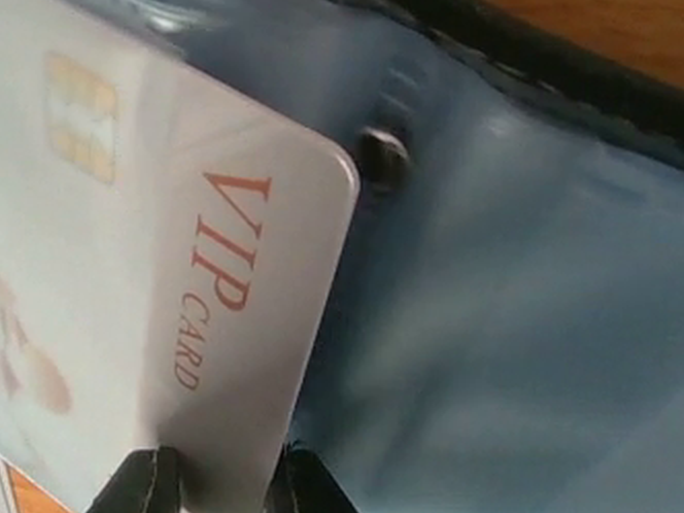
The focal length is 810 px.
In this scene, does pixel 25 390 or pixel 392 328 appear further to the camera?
pixel 25 390

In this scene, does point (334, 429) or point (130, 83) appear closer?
point (130, 83)

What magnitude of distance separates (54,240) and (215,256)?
0.075 feet

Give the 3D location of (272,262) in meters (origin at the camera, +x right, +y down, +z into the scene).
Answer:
(-0.006, 0.000, 0.068)

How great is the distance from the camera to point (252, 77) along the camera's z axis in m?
0.06

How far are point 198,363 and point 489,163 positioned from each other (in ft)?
0.11

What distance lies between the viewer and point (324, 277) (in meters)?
0.07

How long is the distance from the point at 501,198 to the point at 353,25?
0.02 metres

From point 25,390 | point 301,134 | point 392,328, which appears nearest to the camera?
point 301,134

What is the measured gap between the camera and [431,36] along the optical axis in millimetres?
65

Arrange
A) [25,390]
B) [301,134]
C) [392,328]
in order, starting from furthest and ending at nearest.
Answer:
[25,390]
[392,328]
[301,134]

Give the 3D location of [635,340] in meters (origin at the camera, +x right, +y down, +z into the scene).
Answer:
(0.024, 0.007, 0.072)

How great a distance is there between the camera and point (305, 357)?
0.237 ft

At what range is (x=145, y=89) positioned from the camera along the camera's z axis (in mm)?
65

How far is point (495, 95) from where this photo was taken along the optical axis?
2.50 inches

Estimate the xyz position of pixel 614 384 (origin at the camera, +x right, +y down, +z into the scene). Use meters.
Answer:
(0.023, 0.011, 0.075)

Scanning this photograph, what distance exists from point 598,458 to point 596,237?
25 mm

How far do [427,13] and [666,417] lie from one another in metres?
0.04

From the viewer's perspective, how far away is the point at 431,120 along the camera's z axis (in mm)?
66

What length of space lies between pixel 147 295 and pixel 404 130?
3.0 centimetres

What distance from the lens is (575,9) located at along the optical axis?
0.209 feet

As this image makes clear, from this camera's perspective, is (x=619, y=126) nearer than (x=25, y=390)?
Yes

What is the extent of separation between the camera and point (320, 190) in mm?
62
